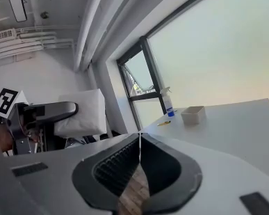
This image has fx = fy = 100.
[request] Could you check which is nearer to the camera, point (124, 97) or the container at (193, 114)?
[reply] That's the container at (193, 114).
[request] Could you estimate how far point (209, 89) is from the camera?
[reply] Estimated at 0.973 meters.
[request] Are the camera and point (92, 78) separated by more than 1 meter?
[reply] Yep.
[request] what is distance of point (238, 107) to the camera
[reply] I'd estimate 0.505 meters.
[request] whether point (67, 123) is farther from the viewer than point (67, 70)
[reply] Nope.
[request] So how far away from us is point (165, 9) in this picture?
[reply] Somewhere near 0.750 meters.
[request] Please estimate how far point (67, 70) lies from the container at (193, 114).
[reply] About 3.109 meters, straight-line.
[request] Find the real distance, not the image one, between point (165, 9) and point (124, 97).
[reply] Around 1.732 meters, point to point.
